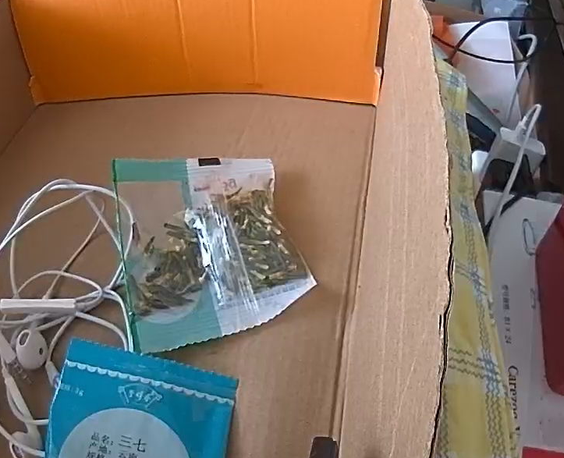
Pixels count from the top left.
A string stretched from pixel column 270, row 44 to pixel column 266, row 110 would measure 0.039m.
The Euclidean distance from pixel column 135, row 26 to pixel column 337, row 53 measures 0.120m.
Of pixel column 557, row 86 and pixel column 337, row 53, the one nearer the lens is pixel column 337, row 53.
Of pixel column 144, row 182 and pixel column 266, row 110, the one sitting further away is pixel column 266, row 110.
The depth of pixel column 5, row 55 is 0.266m.
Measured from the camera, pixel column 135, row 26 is 0.263m away.
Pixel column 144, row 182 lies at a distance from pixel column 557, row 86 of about 0.449m.
